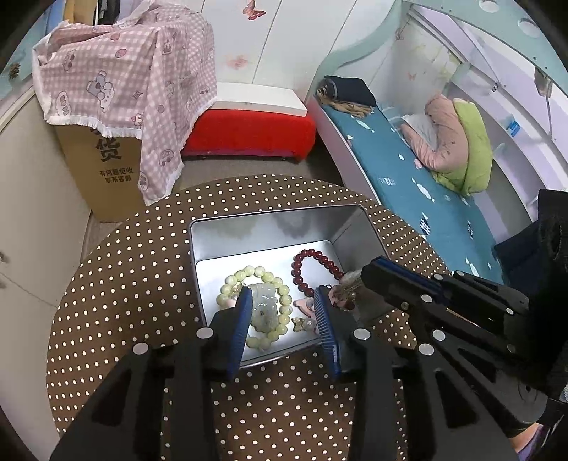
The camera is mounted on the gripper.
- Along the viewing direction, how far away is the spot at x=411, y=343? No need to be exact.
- approx. 21 centimetres
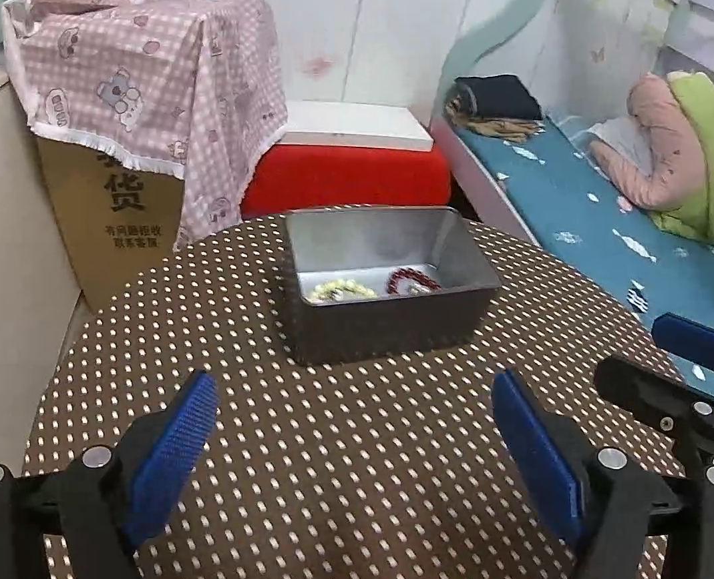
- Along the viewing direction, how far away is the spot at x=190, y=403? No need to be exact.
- approx. 10 centimetres
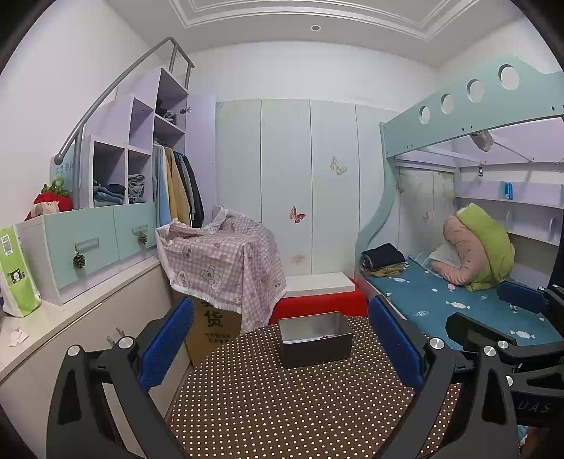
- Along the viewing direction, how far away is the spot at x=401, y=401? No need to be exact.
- approx. 25 centimetres
